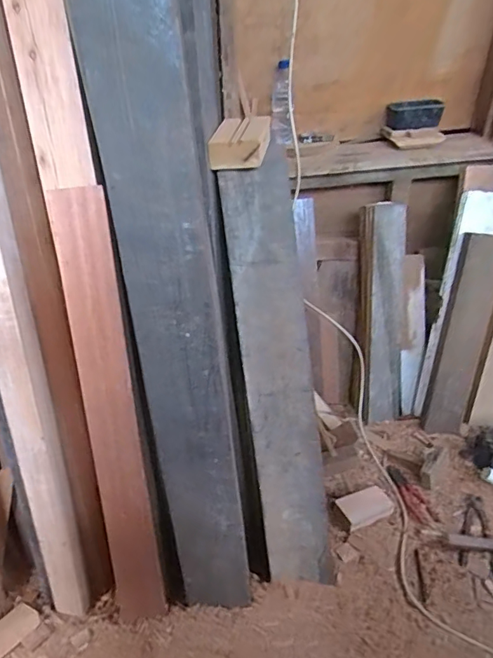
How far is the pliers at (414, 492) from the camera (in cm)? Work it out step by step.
Opposite edges: (391, 465), (430, 524)
Physical size parallel to the image plane ≈ 19.5 cm
Size in the image = √((430 - 391)² + (524 - 465)²) = 71 px
Focal length ≈ 460 px
Distance = focal length · physical size / size in the image = 460 · 19.5 / 71 = 126.3 cm
